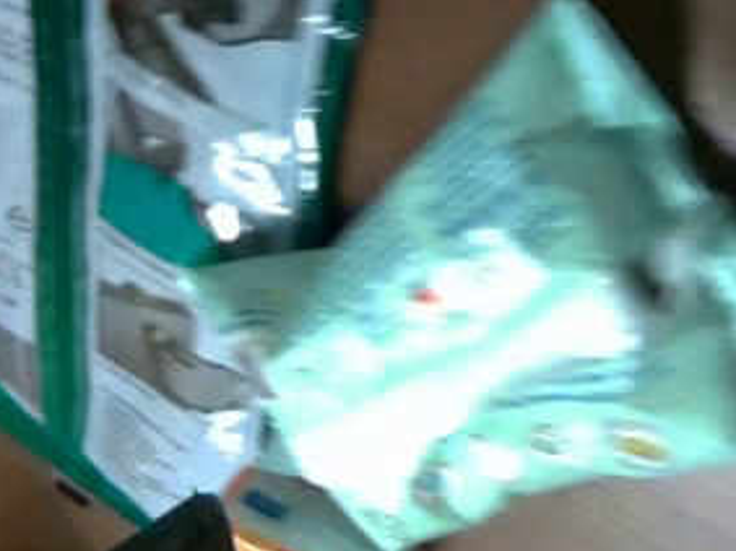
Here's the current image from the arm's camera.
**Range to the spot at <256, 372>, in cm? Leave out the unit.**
18

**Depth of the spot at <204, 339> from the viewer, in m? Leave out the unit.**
0.22

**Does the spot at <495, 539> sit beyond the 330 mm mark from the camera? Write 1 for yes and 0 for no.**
0

